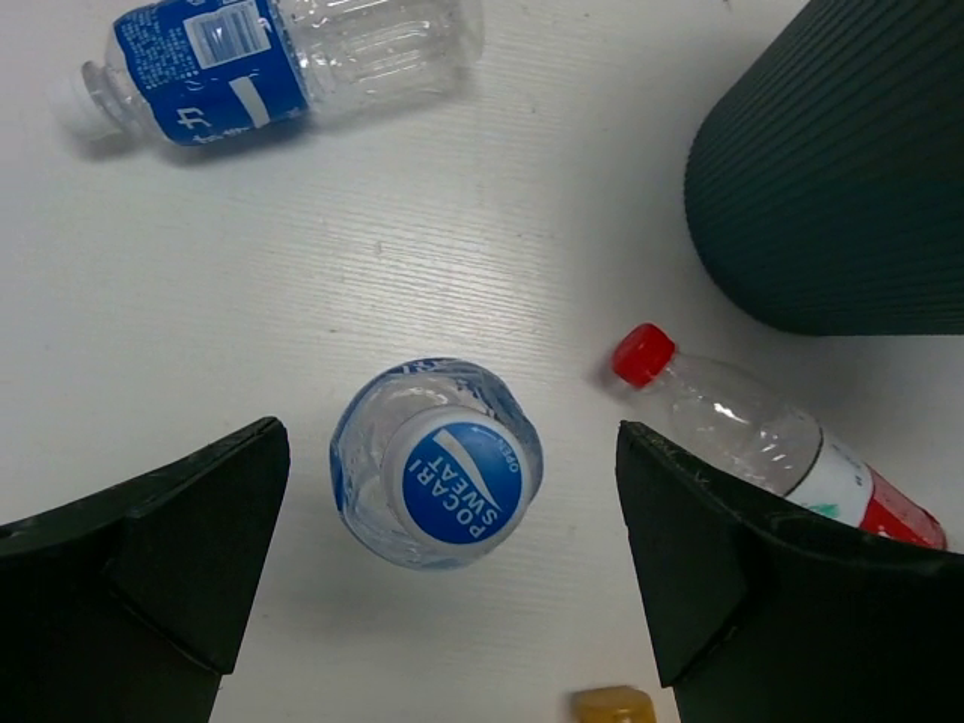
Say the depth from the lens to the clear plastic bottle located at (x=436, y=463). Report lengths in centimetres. I'd say 11.7 centimeters.
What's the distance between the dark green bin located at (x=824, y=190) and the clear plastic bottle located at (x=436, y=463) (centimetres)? Just about 20.3 centimeters.
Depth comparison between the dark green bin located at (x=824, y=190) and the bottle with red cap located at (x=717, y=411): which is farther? The bottle with red cap is further.
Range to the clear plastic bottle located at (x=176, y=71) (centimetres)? It's about 25.9 centimeters away.
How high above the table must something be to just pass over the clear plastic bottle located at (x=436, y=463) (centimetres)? Its top is 20.8 centimeters up.
